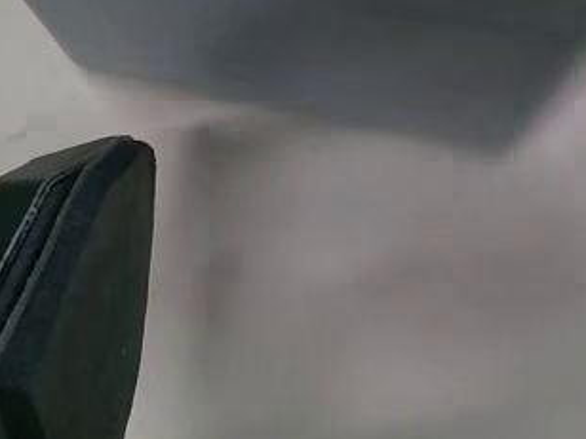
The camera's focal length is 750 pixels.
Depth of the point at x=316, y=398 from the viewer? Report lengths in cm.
10.5 cm, roughly.
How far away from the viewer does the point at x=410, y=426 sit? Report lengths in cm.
It's roughly 10.3 cm from the lens.
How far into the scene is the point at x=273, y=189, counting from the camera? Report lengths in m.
About 0.115 m.
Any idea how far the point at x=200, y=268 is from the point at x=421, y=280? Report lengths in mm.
Just about 32 mm.
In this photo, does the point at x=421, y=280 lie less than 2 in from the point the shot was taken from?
Nope
